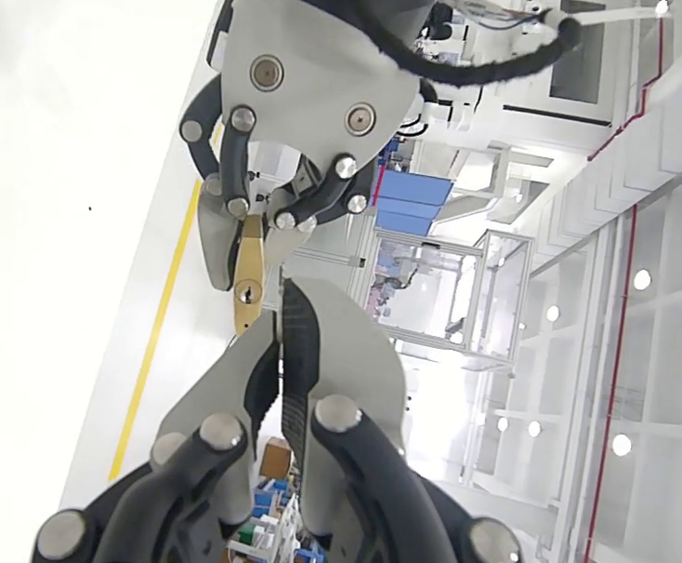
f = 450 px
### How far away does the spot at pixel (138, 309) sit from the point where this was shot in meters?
1.899 m.

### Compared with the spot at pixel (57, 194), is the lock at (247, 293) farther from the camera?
No.

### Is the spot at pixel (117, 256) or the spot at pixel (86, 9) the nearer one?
The spot at pixel (86, 9).

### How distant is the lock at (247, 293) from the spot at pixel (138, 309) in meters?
1.926 m.

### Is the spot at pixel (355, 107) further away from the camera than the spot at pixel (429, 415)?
No.

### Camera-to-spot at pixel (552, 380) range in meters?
6.139 m.

